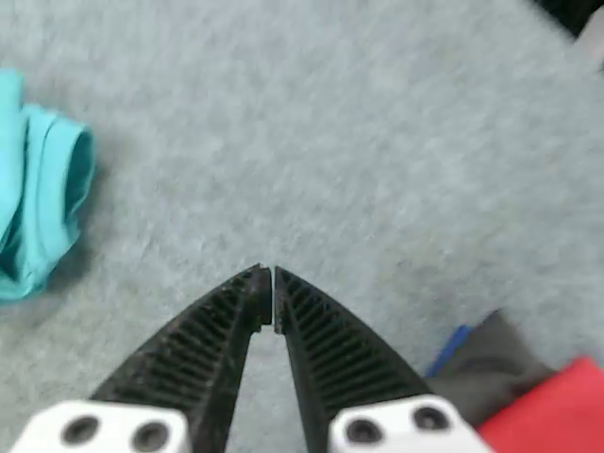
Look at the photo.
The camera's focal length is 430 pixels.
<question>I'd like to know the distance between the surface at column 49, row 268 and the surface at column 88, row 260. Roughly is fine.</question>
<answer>~3 cm</answer>
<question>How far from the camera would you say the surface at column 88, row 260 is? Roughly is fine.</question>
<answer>The camera is 24 cm from the surface at column 88, row 260.</answer>
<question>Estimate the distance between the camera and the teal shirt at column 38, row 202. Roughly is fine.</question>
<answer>The camera is 20 cm from the teal shirt at column 38, row 202.</answer>
